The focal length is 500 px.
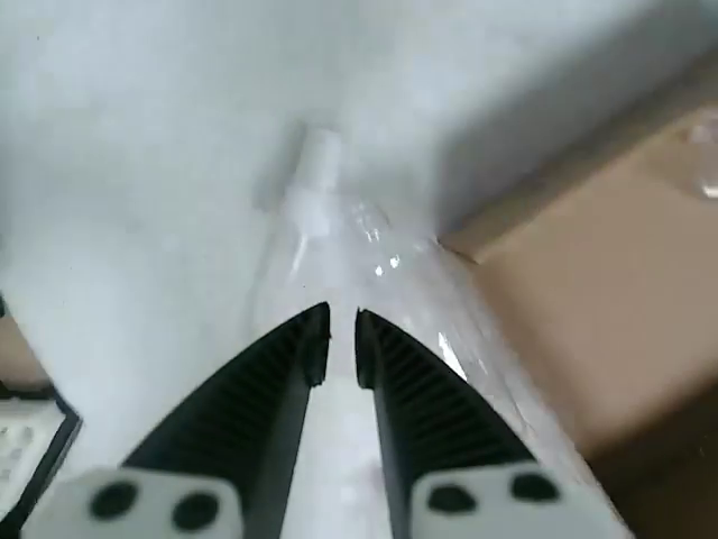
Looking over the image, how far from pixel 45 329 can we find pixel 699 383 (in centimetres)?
28.2

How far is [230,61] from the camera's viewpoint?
198 millimetres

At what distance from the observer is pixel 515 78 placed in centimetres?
20.4

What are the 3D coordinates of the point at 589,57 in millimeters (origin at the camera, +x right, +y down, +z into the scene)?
(89, -85, 205)

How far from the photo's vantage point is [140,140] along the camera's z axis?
7.88 inches

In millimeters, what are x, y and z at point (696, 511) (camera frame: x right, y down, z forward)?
(140, 103, 215)

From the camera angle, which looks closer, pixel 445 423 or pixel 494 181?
pixel 445 423

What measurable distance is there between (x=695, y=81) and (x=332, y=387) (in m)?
0.19

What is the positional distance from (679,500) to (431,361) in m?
0.18

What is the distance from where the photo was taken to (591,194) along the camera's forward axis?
0.695 feet

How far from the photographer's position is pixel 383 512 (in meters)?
0.23

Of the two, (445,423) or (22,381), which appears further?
(22,381)

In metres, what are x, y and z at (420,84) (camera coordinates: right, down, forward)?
(0.021, -0.074, 0.202)

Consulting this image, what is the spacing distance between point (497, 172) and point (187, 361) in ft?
0.49

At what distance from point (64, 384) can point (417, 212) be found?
0.16 meters

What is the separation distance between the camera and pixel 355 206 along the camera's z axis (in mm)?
207

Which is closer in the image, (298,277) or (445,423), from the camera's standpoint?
(445,423)

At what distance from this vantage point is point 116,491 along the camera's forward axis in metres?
0.07

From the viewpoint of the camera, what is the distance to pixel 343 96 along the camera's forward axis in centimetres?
20.1

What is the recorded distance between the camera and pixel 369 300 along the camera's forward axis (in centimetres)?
21.2

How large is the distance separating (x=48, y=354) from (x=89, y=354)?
16mm
